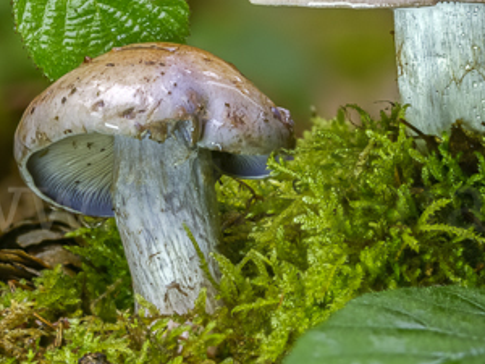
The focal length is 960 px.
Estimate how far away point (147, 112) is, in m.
0.161
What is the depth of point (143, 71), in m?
0.166
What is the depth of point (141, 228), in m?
0.184
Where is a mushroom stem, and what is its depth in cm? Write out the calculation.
Position in the image: (164, 220)
Edges: (154, 141), (181, 313)
Span in the image = √((181 − 154)² + (313 − 141)²) = 174 px
Physical span ≈ 3.3 cm
Distance from the camera = focal length × physical span / span in the image = 960 × 3.3 / 174 = 18.2 cm
